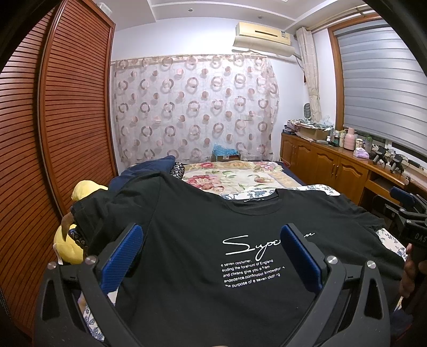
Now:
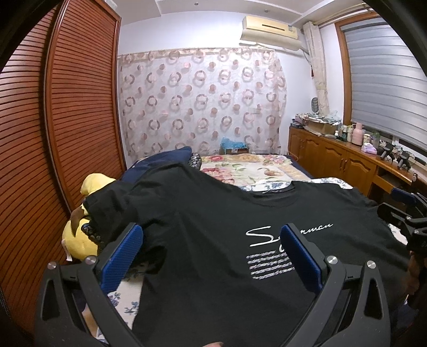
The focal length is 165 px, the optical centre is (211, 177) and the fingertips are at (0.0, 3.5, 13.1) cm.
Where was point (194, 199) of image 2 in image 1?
[174, 208]
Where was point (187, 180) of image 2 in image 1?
[167, 189]
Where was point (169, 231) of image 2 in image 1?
[145, 239]
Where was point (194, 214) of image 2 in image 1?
[172, 223]
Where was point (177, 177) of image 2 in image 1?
[157, 186]
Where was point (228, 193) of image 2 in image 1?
[208, 202]
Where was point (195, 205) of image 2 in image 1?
[174, 214]
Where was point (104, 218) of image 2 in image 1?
[87, 225]
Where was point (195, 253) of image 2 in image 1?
[170, 260]
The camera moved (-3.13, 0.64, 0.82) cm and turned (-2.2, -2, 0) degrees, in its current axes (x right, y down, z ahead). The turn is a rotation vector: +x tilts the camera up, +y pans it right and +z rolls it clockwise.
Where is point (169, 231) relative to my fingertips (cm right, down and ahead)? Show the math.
In image 1: (145, 239)
Lens distortion: too large to triangulate
Depth by eye ≈ 21.4 cm
Right of the camera ≈ -5.8 cm
Down from the camera ≈ 7.6 cm
From the fingertips = (right, down, depth) − fingertips = (-5.8, 7.6, 21.4) − (0.0, 3.5, 13.1) = (-5.8, 4.1, 8.3) cm
Between the fingers? no
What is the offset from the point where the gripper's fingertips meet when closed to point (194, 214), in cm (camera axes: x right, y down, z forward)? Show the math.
In image 1: (172, 223)
Lens distortion: too large to triangulate
Depth by eye ≈ 27.6 cm
Right of the camera ≈ -2.9 cm
Down from the camera ≈ 6.4 cm
From the fingertips = (right, down, depth) − fingertips = (-2.9, 6.4, 27.6) − (0.0, 3.5, 13.1) = (-2.9, 2.9, 14.5) cm
Between the fingers? no
